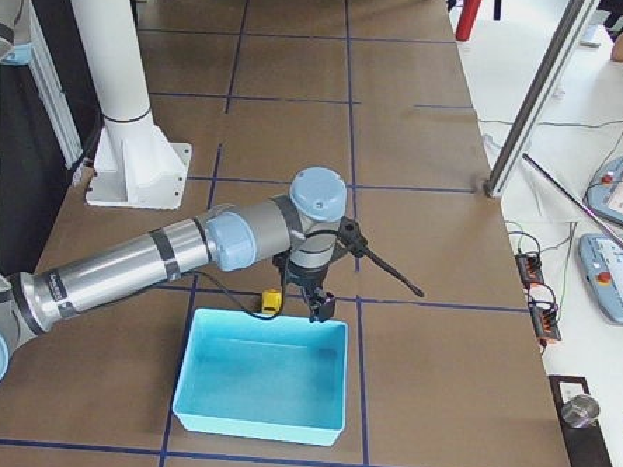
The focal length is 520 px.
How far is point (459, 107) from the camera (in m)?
1.686
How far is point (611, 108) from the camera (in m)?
1.867
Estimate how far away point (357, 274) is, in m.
1.283
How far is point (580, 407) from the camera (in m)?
1.095
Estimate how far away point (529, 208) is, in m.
1.562
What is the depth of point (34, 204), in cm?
146.2
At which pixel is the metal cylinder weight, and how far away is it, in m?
(583, 410), 1.092 m
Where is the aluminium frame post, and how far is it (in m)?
(581, 4), 1.025 m
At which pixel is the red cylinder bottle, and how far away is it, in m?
(473, 2), 2.021 m
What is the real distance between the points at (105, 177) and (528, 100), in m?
1.103
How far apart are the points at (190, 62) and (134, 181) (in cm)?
70.4
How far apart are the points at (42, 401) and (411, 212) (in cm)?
103.1
